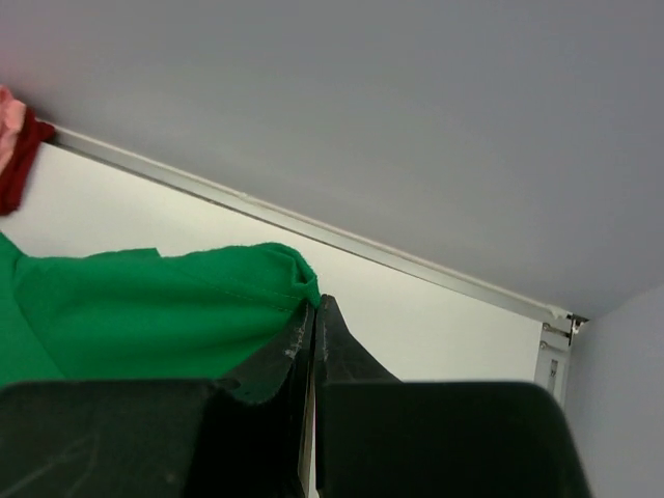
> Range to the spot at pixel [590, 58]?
0.309 m
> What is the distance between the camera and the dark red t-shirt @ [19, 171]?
0.646 m
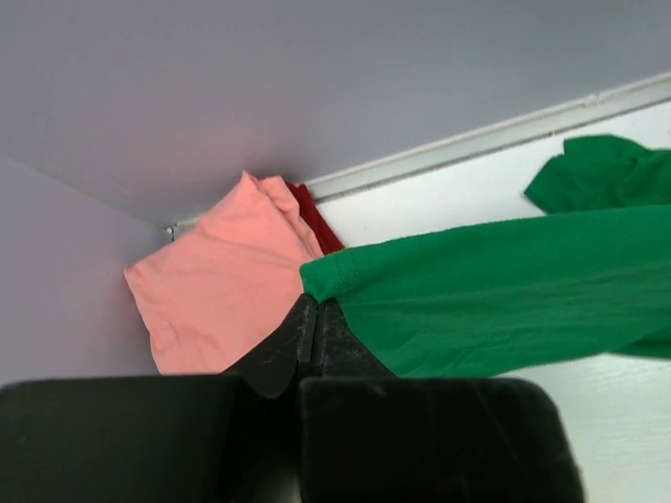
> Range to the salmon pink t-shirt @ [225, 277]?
0.498 m
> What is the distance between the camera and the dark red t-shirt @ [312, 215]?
0.531 m
